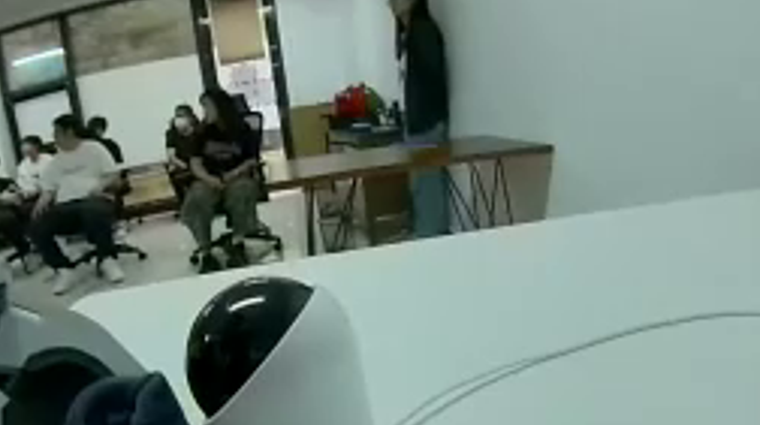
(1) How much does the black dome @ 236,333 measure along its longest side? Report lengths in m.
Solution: 0.050
